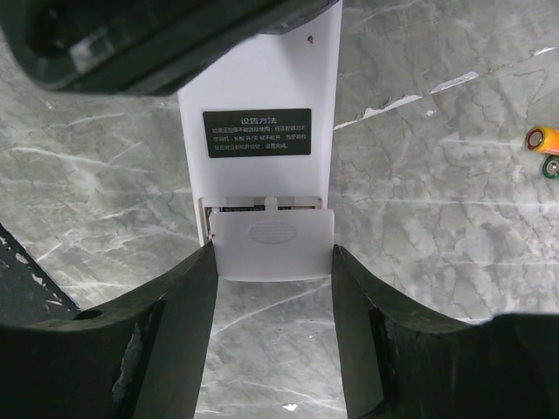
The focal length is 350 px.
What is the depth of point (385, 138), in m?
0.143
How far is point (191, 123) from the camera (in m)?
0.119
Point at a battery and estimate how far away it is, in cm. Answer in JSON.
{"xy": [542, 139], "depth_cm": 13.7}
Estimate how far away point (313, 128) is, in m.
0.120
